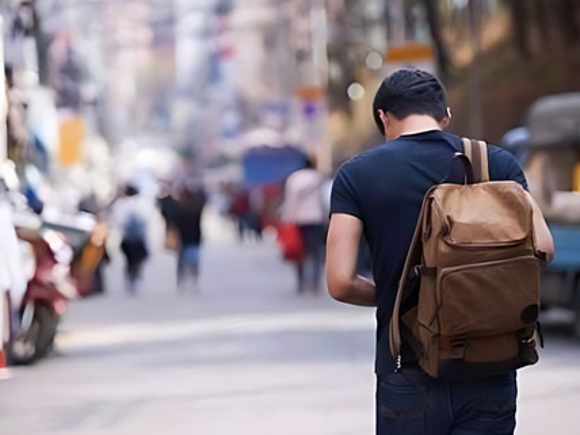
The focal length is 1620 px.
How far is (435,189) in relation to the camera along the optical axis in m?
4.23

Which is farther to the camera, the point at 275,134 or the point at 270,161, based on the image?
the point at 275,134

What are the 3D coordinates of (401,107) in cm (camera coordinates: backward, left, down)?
(-447, -31, -30)

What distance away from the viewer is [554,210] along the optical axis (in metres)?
16.5

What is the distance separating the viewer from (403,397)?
434cm

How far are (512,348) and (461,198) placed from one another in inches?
16.3

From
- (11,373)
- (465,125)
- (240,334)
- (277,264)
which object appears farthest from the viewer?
(465,125)

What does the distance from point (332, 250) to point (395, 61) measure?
24.7 m

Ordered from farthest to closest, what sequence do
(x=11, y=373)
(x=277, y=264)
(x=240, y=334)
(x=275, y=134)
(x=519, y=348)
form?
(x=275, y=134) > (x=277, y=264) > (x=240, y=334) > (x=11, y=373) > (x=519, y=348)

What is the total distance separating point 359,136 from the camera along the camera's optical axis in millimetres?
55096

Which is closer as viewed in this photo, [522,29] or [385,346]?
[385,346]

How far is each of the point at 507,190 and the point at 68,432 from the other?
19.5 feet

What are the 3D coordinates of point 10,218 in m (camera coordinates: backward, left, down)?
(-13.48, 2.33, 0.01)

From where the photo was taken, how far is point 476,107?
36.7 metres

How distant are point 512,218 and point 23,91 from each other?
27.5m

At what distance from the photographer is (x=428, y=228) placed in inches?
165

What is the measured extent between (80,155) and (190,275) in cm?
3001

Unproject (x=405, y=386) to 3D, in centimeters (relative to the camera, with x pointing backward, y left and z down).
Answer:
(-434, -31, 45)

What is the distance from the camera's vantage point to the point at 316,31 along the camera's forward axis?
55535 mm

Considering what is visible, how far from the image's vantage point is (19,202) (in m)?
15.3

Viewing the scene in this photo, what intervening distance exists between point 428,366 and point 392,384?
0.19 metres

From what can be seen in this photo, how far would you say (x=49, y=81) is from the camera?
49701 mm

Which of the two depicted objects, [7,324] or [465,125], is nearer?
[7,324]
